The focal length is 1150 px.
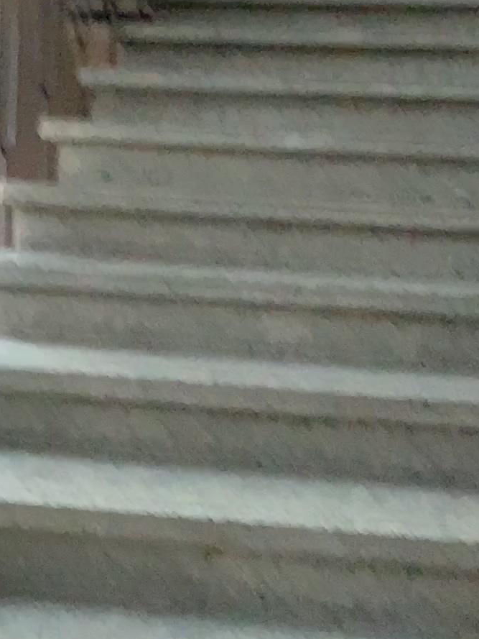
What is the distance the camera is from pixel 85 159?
2.95 m

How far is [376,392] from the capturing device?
2.12 meters

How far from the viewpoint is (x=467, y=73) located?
3280mm

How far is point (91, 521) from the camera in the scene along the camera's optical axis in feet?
5.84

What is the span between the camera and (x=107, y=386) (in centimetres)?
206

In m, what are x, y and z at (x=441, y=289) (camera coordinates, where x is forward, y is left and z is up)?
(2.39, -0.41, 0.06)

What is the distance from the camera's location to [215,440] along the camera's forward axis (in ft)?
6.67

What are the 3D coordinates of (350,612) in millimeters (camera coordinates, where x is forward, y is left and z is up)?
(1740, -168, -447)

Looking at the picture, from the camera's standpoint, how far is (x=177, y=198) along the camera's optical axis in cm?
285

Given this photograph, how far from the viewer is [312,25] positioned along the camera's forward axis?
3692 millimetres

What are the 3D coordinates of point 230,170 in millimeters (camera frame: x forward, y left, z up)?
(2940, 22, 374)

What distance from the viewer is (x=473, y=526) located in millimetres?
1831

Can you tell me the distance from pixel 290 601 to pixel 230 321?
76cm
